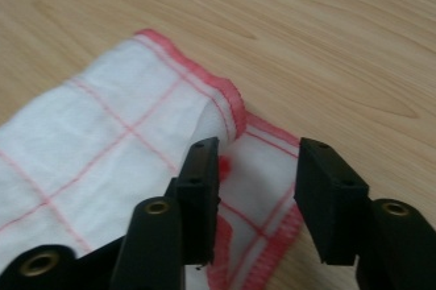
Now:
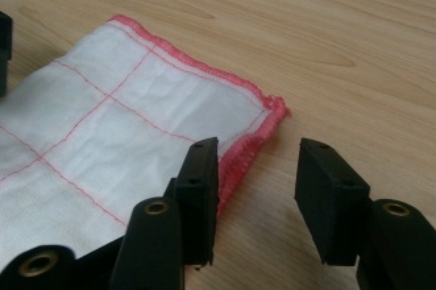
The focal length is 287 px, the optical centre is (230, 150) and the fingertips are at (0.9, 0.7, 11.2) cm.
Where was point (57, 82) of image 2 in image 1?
[72, 107]
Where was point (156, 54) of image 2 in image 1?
[188, 82]
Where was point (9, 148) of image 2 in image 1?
[10, 185]
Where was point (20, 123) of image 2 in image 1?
[25, 152]
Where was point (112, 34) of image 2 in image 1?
[140, 54]
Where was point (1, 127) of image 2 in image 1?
[3, 155]
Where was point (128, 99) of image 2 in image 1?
[152, 136]
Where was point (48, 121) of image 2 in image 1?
[58, 155]
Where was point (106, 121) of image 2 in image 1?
[125, 163]
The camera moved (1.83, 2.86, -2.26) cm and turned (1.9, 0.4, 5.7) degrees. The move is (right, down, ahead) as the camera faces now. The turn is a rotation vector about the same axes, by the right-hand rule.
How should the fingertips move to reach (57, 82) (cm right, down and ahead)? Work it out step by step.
In image 1: (72, 107)
Lens distortion: small
Without the rotation = (72, 107) rotated by (-1.9, -0.4, -5.7) degrees = (67, 132)
Shift in y = 132 - 82 = 50 px
Pixels from centre = 132 - 150 = -18 px
Depth = (focal length * move down - pixels from centre * move ahead) / shift = (287 * 2.86 - (-18) * (-2.26)) / 50 = (820.82 - 40.68) / 50 = 780.14 / 50 = 15.6 cm
Right of the camera = (x - centre x) * depth / focal length = (57 - 230) * 15.6 / 287 = -9.4 cm
Down from the camera = (y - centre y) * depth / focal length = (82 - 150) * 15.6 / 287 = -3.7 cm
Offset = (right, down, depth) - fingertips = (-9.4, -3.7, 15.6) - (0.9, 0.7, 11.2) = (-10.3, -4.4, 4.4) cm
Is that point where the fingertips would close? no
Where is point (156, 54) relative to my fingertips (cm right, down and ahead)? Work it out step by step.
In image 1: (188, 82)
Lens distortion: small
Without the rotation = (188, 82) rotated by (-1.9, -0.4, -5.7) degrees = (180, 96)
Shift in y = 96 - 54 = 42 px
Pixels from centre = 96 - 150 = -54 px
Depth = (focal length * move down - pixels from centre * move ahead) / shift = (287 * 2.86 - (-54) * (-2.26)) / 42 = (820.82 - 122.04) / 42 = 698.78 / 42 = 16.6 cm
Right of the camera = (x - centre x) * depth / focal length = (156 - 230) * 16.6 / 287 = -4.3 cm
Down from the camera = (y - centre y) * depth / focal length = (54 - 150) * 16.6 / 287 = -5.6 cm
Offset = (right, down, depth) - fingertips = (-4.3, -5.6, 16.6) - (0.9, 0.7, 11.2) = (-5.2, -6.3, 5.4) cm
Is that point where the fingertips would close? no
